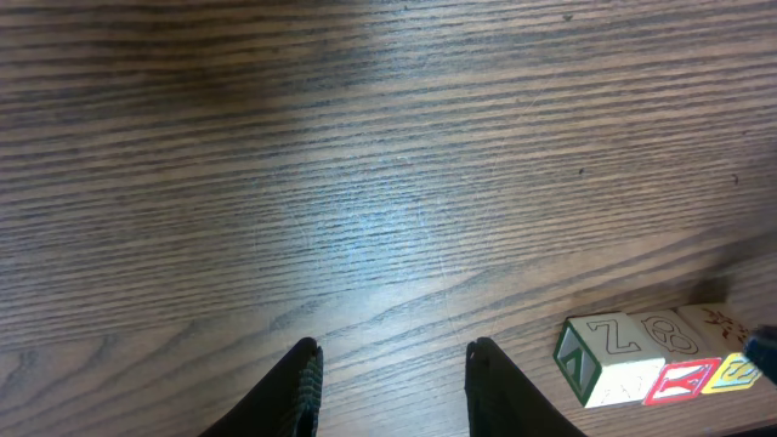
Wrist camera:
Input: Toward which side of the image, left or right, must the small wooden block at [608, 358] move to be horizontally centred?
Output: left
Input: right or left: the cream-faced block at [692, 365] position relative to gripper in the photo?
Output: right
